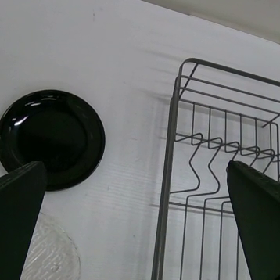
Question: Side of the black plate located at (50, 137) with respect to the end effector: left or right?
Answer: Left

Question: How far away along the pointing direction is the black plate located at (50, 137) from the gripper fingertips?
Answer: 195 mm

